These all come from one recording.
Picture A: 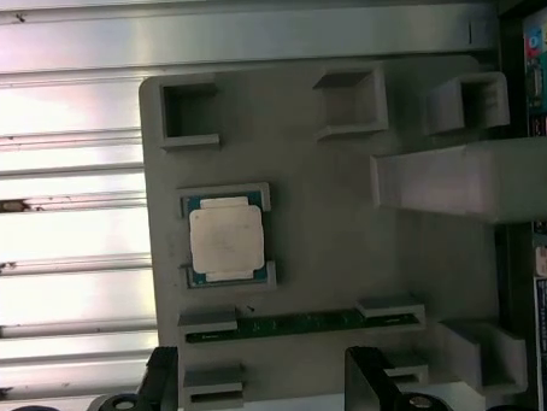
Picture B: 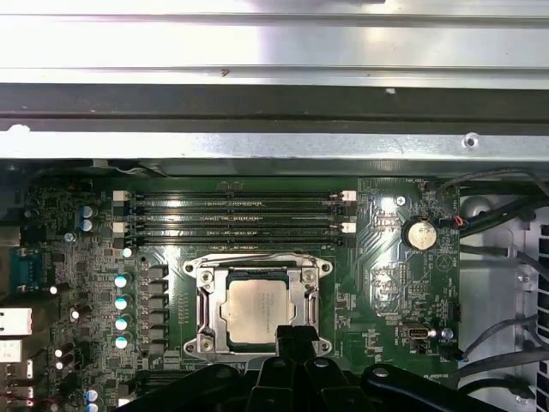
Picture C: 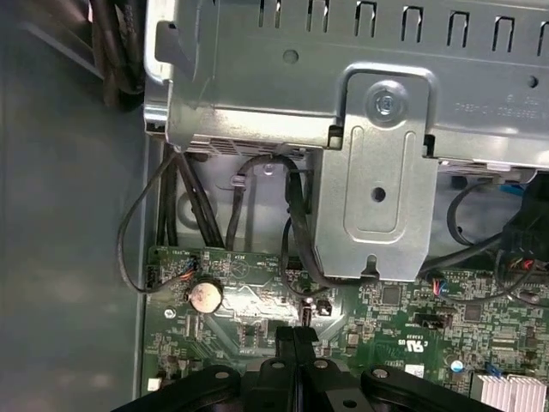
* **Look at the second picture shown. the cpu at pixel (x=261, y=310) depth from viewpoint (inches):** 9
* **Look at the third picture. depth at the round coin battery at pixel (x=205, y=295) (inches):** 9
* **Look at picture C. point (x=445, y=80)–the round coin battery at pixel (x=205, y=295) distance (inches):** 7
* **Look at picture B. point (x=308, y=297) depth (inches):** 9
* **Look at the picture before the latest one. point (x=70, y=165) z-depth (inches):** 7
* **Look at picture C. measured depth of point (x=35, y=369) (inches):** 5
